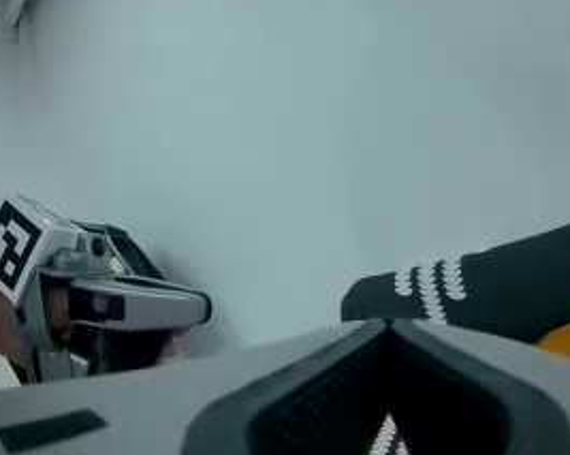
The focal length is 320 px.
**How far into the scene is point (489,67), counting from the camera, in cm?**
52.5

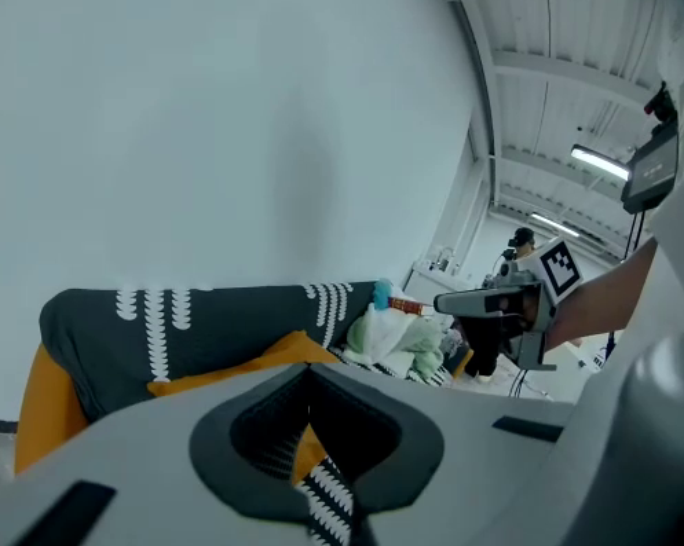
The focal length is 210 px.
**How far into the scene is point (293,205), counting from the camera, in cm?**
61.9

